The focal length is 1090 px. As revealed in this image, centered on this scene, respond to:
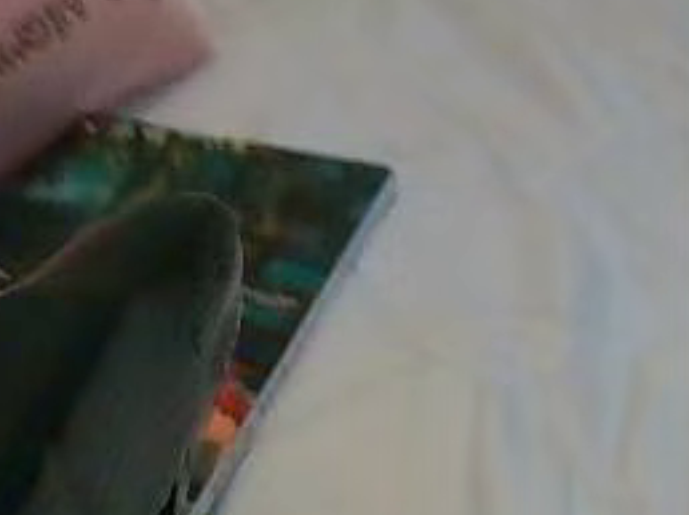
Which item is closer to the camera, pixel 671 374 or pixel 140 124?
pixel 671 374

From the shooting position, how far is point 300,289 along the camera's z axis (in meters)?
0.38

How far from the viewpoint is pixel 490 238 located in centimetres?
41.2

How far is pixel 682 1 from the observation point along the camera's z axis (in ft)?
1.93

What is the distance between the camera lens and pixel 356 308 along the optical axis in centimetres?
38.4

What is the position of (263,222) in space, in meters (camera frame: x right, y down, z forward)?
(-0.030, -0.014, 0.420)

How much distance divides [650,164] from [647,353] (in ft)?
0.41

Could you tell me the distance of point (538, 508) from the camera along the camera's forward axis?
30.5cm

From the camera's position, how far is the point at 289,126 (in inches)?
20.00

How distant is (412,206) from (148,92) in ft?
0.56

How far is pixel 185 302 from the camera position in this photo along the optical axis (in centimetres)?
9.1

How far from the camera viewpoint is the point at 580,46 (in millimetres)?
550

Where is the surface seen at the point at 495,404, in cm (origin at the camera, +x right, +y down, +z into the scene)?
(4.7, 4.6, 33.8)

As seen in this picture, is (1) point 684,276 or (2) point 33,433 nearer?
(2) point 33,433

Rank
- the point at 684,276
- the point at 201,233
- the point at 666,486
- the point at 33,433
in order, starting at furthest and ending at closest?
the point at 684,276 > the point at 666,486 > the point at 201,233 > the point at 33,433

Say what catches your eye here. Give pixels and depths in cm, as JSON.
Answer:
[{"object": "book", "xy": [279, 209], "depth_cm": 42.6}]

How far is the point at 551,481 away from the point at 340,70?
295 millimetres

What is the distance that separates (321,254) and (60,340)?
326 millimetres
